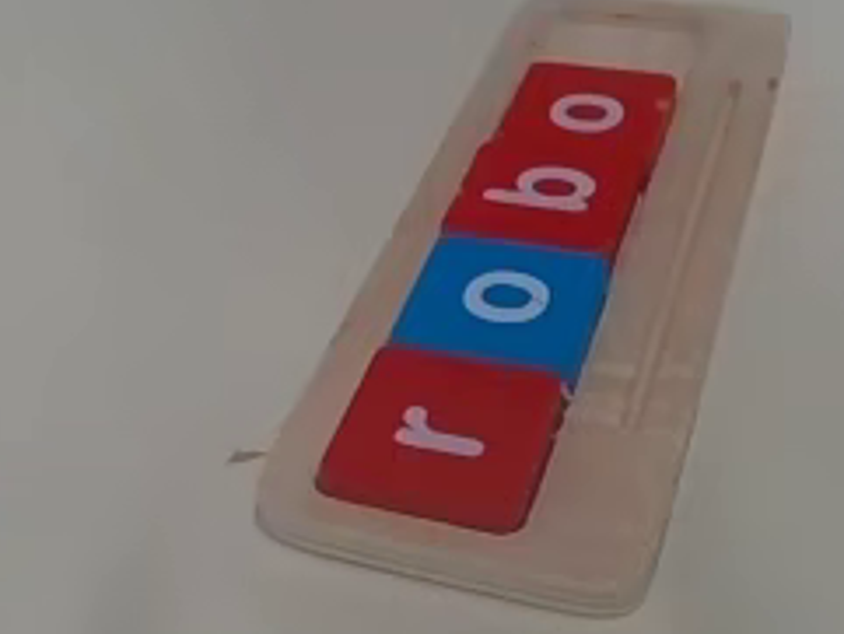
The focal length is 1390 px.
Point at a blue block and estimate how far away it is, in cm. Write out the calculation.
Location: (495, 299)
Opposite edges: (417, 279), (596, 325)
Apparent size = √((596 - 417)² + (325 - 279)²) = 185 px
Actual size ≈ 3.6 cm
Distance from the camera = focal length × actual size / apparent size = 1390 × 3.6 / 185 = 27.0 cm
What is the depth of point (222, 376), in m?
0.27
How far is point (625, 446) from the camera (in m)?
0.24
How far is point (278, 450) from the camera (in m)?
0.25
